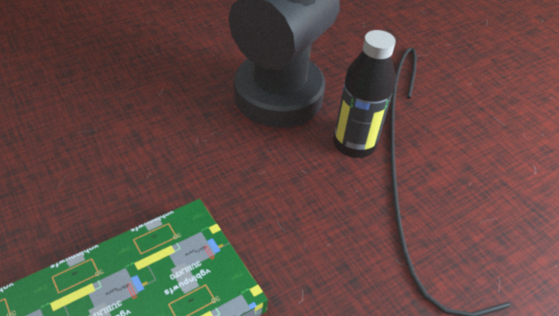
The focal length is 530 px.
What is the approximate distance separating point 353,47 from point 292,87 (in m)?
0.178

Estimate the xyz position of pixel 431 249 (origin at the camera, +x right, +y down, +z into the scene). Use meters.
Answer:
(0.155, 0.093, 0.547)

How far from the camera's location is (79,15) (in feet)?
2.554

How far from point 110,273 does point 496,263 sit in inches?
14.82

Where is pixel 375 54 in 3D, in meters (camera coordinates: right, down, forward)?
(0.095, -0.102, 0.527)

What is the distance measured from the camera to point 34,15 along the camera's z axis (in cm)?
77.0

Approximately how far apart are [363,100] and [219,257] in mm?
219

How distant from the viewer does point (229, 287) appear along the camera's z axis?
0.476 m

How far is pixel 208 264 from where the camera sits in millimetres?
490

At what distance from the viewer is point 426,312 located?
500mm

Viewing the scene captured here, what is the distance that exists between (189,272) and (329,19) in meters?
0.311

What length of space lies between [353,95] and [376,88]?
0.090 feet

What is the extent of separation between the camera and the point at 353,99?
56.4 centimetres

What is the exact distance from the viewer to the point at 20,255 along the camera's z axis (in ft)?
1.677

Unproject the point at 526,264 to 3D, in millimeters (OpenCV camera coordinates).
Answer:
(250, 108, 542)

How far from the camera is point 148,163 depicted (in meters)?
0.599

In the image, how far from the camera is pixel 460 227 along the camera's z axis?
0.567m
